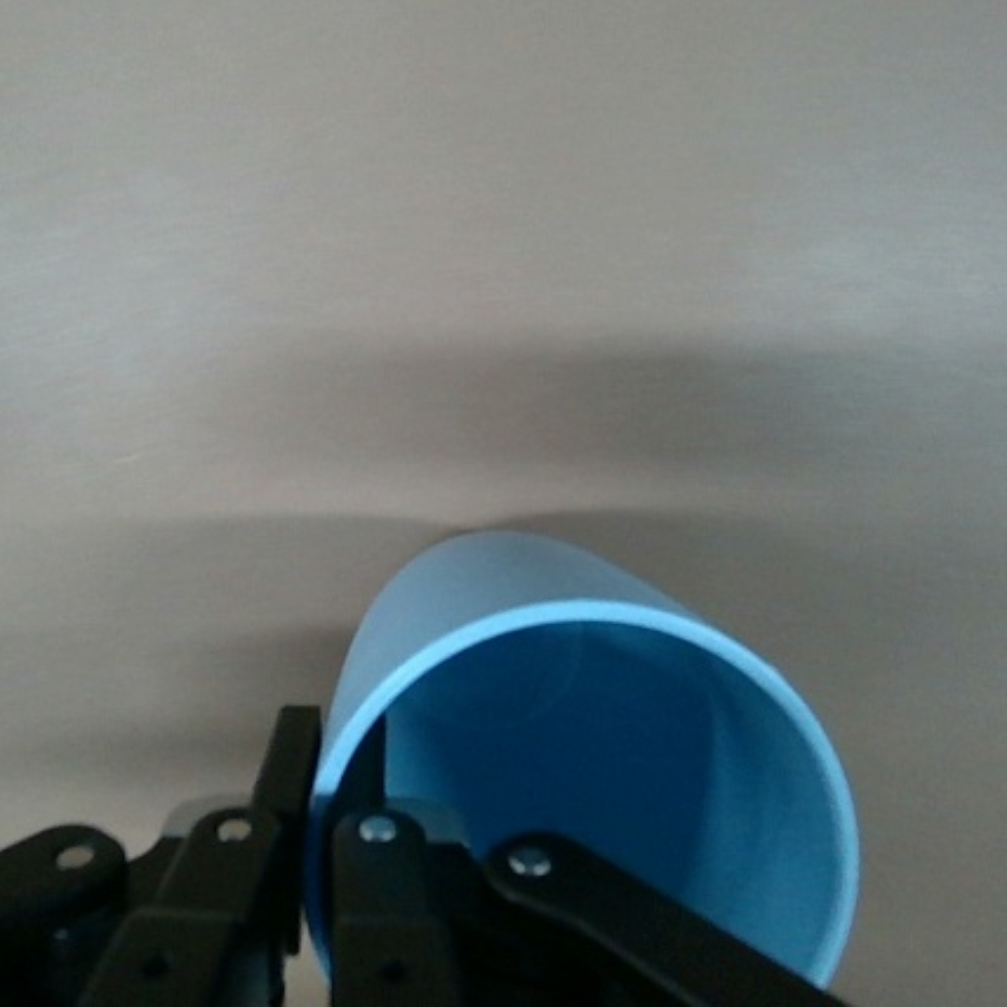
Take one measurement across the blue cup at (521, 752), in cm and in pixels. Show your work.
Actual size ~ 7.2 cm
Endpoints: (326, 744), (838, 766)
Apparent size = sqrt((838 - 326)**2 + (766 - 744)**2) = 512 px
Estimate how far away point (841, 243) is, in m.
0.23
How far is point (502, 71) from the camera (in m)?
0.22
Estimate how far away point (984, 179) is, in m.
0.23
